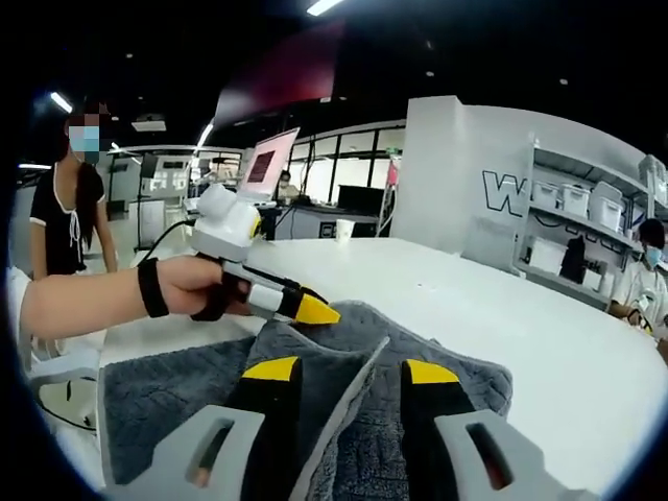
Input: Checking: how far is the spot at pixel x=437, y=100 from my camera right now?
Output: 2.089 m
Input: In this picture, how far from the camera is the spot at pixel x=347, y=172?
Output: 4.129 m
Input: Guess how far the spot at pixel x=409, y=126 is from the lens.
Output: 2.423 m
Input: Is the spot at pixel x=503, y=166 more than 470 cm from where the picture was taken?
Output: No
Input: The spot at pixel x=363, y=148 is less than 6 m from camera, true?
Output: Yes
